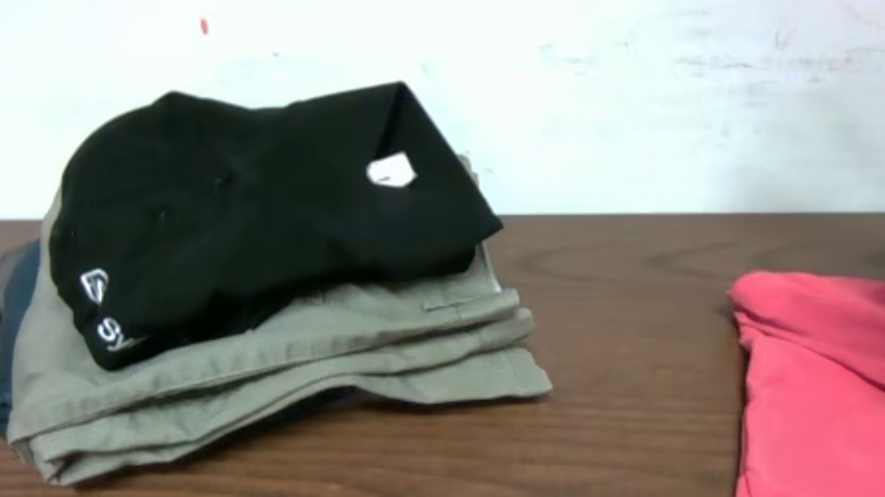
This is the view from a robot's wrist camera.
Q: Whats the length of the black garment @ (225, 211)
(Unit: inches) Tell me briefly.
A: Probably 9.0 inches.
